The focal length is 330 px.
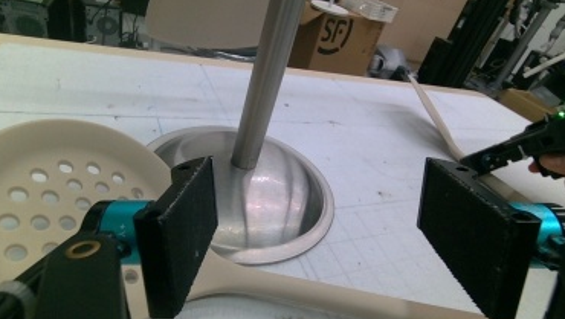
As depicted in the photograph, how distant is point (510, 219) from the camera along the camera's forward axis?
6.6 centimetres

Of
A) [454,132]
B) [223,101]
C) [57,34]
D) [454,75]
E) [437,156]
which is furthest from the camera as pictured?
[454,75]

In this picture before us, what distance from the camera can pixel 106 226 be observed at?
0.251ft

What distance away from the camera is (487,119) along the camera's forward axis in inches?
21.53

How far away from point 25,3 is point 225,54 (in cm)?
72.7

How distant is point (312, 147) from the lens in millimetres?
321

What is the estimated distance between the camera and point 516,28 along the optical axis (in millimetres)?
3167

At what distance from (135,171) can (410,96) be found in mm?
461

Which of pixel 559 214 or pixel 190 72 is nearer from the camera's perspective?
pixel 559 214

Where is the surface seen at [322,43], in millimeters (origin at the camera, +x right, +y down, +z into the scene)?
(215, -616, 1768)

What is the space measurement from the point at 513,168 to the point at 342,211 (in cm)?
29.4

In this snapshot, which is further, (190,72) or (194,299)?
(190,72)

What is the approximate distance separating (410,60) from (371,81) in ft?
10.248

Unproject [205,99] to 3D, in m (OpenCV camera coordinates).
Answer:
(-0.078, -0.060, 0.340)

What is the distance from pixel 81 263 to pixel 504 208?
0.281ft

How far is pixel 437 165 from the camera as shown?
0.306ft

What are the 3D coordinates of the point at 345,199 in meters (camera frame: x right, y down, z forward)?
(0.051, 0.032, 0.269)

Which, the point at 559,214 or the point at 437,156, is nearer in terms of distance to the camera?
the point at 559,214

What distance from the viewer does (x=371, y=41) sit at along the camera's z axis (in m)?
1.975

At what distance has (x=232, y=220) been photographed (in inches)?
8.32

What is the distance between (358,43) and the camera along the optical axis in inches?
75.63

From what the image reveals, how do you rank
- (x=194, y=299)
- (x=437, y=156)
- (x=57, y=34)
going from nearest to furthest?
(x=194, y=299), (x=437, y=156), (x=57, y=34)

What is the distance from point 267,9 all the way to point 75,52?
268mm
